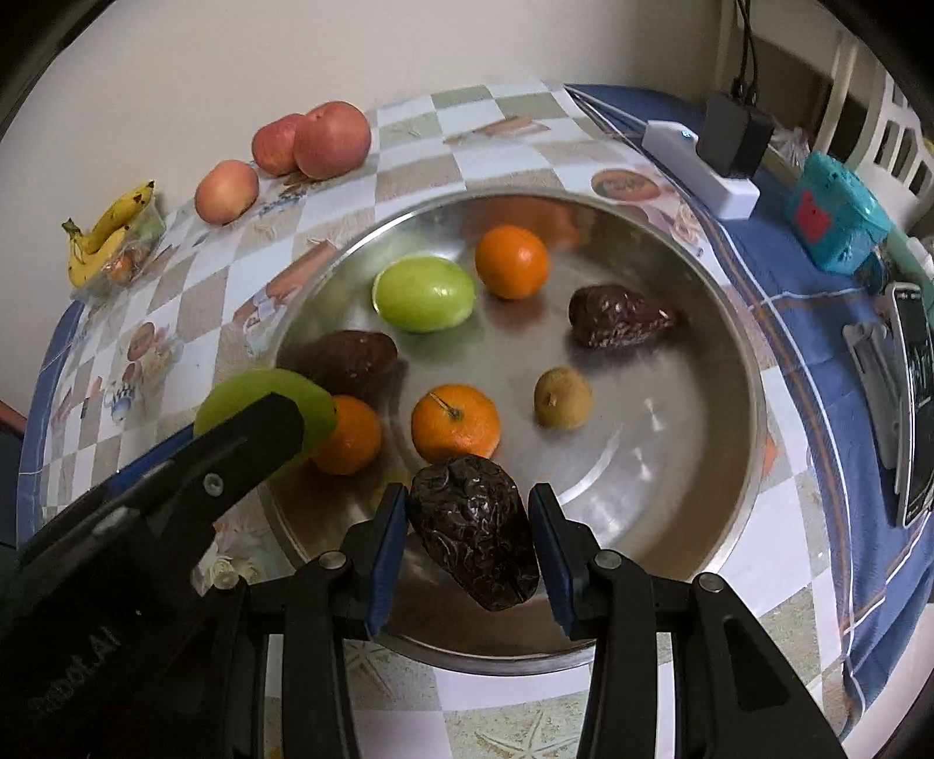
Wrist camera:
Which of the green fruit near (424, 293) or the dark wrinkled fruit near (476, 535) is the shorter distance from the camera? dark wrinkled fruit
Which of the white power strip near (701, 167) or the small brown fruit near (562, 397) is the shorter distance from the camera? small brown fruit
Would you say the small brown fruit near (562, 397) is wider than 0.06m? No
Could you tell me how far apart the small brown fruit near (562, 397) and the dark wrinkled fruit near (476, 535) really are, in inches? 2.6
